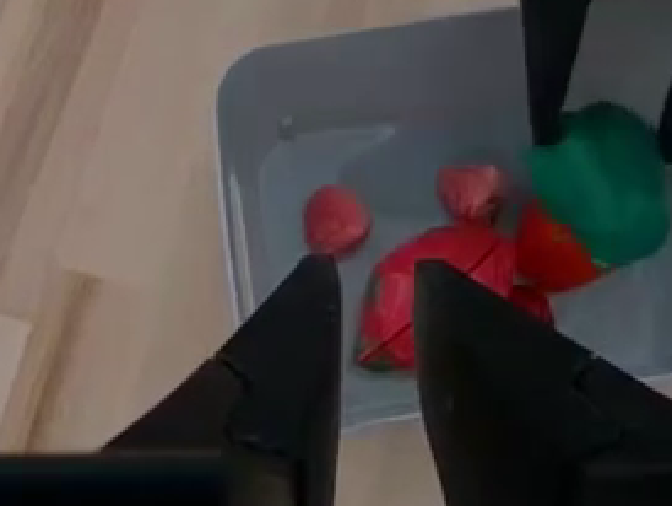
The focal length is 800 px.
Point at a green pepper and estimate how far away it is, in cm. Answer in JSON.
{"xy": [599, 175], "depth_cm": 26.6}
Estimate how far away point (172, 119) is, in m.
0.372
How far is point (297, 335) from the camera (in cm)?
8.0
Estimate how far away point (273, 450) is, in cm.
5.8
